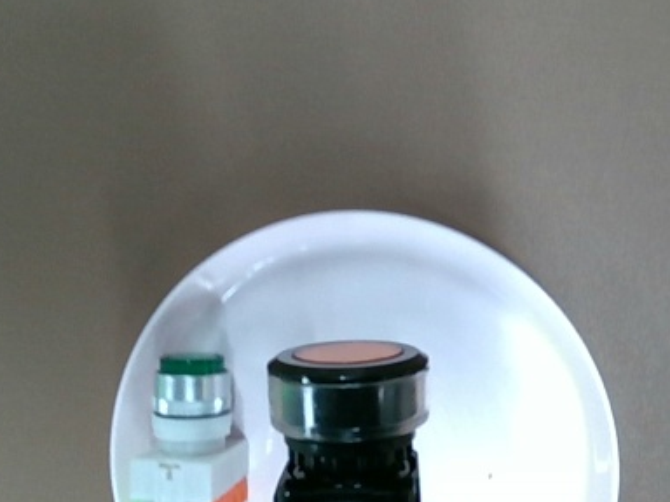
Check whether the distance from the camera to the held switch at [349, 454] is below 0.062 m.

No.

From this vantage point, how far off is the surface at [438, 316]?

Approximately 0.246 m.

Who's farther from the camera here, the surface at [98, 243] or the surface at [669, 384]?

The surface at [98, 243].

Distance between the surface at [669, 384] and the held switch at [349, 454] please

Approximately 0.156 m.

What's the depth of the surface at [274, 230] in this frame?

Approximately 0.245 m.

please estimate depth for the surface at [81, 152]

Approximately 0.278 m.

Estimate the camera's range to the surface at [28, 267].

Approximately 0.282 m.

